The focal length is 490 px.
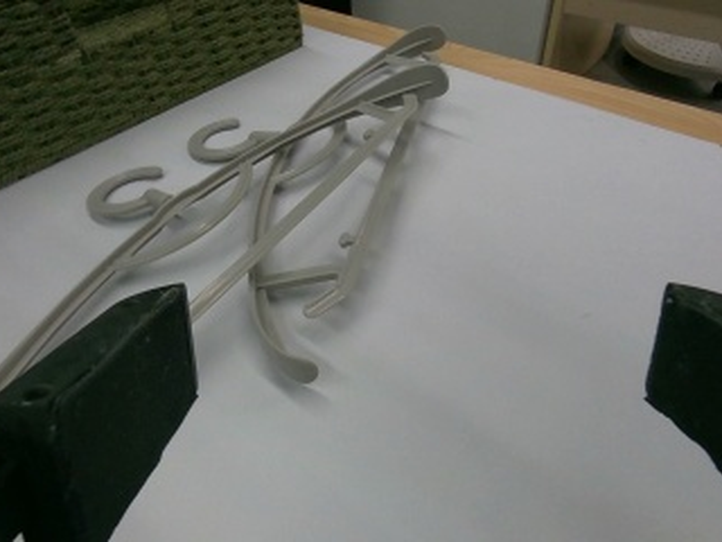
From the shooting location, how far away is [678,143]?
1.213ft

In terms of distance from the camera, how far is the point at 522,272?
0.952ft

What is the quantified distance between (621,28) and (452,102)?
1628 mm

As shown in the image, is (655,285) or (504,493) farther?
(655,285)

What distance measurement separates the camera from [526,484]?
0.671 ft

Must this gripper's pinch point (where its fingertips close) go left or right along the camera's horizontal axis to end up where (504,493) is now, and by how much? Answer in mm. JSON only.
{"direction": "right", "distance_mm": 48}

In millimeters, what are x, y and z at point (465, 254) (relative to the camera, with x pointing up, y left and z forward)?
(11, -65, 304)

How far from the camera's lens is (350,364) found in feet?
0.834

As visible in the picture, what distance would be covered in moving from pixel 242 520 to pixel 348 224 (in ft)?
0.620

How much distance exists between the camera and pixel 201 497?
0.695 ft

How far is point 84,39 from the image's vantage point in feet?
1.272

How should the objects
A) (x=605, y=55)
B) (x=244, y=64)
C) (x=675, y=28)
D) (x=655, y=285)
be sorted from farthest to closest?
1. (x=605, y=55)
2. (x=675, y=28)
3. (x=244, y=64)
4. (x=655, y=285)

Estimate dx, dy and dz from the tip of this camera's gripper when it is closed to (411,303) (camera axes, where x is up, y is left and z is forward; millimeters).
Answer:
(-12, -17, 167)

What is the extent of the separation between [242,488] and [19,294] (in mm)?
200

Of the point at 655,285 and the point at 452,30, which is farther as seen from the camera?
the point at 452,30

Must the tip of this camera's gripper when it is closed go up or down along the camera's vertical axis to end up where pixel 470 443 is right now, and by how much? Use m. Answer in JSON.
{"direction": "down", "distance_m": 0.071}

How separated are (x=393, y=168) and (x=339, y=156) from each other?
0.065 metres

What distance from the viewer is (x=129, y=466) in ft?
0.237

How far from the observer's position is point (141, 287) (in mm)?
303

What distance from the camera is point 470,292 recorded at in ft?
0.925

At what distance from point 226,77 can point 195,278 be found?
10.68 inches

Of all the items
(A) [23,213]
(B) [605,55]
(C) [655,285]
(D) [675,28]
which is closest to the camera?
(C) [655,285]

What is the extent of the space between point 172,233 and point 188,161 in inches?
3.44

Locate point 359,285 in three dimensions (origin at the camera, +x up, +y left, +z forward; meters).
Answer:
(-0.009, 0.000, 0.292)

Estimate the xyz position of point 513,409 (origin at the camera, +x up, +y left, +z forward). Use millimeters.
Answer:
(-66, -72, 229)

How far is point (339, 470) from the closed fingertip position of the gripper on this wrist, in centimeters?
13.4
